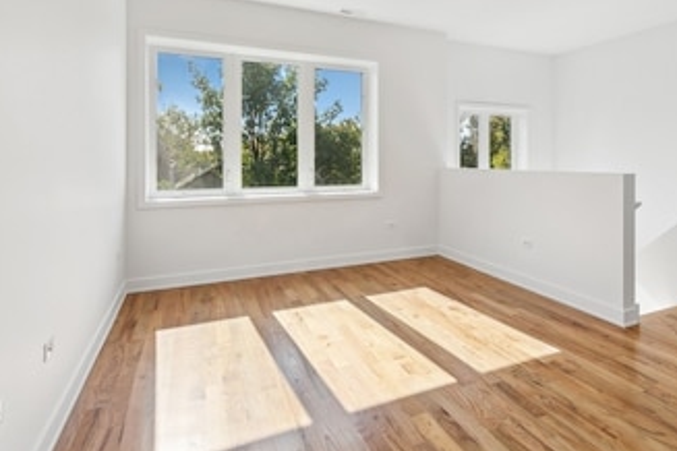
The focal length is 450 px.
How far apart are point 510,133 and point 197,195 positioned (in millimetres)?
4190

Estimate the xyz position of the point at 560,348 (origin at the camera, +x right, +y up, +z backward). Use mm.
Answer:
(1371, -725, -2691)

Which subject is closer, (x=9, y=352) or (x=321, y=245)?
(x=9, y=352)

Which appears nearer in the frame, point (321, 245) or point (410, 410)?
point (410, 410)

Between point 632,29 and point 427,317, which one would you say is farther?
point 632,29

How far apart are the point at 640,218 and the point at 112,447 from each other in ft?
17.2

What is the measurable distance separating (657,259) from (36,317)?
512 centimetres

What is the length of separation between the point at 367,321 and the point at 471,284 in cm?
121

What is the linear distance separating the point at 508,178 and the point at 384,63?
188 centimetres

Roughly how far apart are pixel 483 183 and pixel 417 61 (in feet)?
5.38

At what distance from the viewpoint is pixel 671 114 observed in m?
4.33

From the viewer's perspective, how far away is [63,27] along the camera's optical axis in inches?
84.2

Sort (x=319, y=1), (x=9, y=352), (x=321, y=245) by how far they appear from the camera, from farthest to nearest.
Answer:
(x=321, y=245) > (x=319, y=1) > (x=9, y=352)

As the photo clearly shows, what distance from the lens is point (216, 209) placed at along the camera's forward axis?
440 cm

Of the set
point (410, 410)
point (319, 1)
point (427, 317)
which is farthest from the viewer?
point (319, 1)

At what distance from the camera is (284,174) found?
4749mm

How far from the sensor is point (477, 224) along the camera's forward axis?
4487 millimetres

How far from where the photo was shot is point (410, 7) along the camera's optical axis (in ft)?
13.5

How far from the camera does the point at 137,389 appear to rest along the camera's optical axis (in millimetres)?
2633

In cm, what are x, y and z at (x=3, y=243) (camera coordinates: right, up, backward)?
(-101, -3, -163)

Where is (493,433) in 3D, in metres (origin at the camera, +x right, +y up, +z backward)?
(0.69, -0.86, -1.99)

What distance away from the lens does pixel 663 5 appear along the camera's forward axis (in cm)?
368

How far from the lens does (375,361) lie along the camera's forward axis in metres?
2.75
